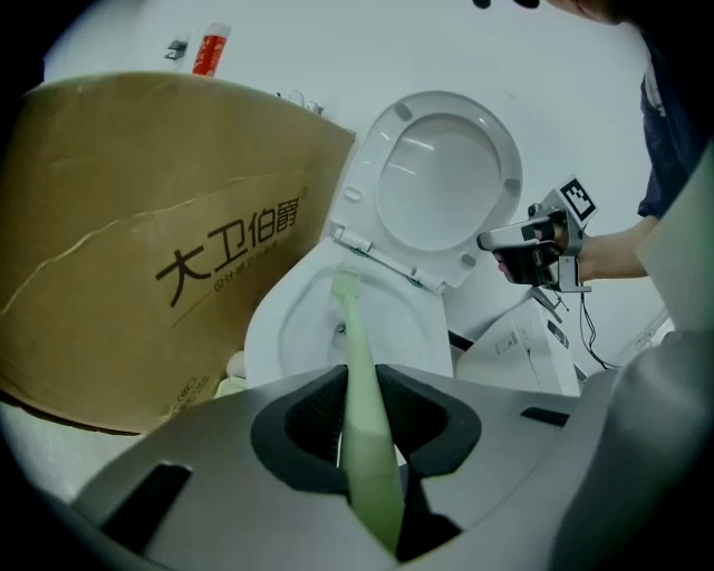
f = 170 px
Tell me how far into the scene the handle at <359, 356> sits, measured from the camera. No need to be exact. Around 4 inches.
Which has the lower depth value, point <471, 299> or point <257, 170>? Point <257, 170>.
Let me check the distance from the handle at <359, 356> to point <452, 181>. No need to be exact. Around 15 inches.
distance point <363, 174> and point <257, 170>
No need to be exact. Around 8 inches.
Tell me whether point <363, 174> is closer to the camera than point <406, 410>. Reply YES or NO. NO.
Tell me the distance from the camera to point <452, 181>. No need to be exact. Around 11 inches.
